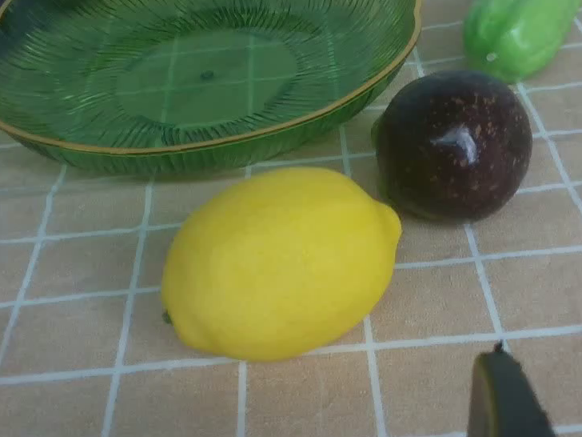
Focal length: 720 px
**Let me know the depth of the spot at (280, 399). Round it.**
Approx. 10 in.

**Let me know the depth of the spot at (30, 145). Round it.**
Approx. 13 in.

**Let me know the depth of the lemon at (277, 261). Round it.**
Approx. 9 in.

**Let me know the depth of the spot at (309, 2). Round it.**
Approx. 18 in.

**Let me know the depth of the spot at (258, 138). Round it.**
Approx. 12 in.

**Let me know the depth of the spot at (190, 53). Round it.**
Approx. 17 in.

